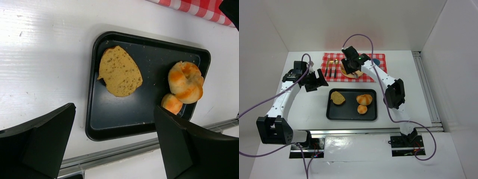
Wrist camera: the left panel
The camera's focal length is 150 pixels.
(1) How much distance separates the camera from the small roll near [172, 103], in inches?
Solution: 15.3 inches.
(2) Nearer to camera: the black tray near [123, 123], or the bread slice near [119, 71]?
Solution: The bread slice.
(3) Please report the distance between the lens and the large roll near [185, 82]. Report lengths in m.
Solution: 0.357 metres.
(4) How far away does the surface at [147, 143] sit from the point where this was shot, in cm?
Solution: 46.0 centimetres.
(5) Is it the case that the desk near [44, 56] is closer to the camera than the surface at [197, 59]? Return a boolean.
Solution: True
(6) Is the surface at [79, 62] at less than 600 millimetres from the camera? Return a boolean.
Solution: True
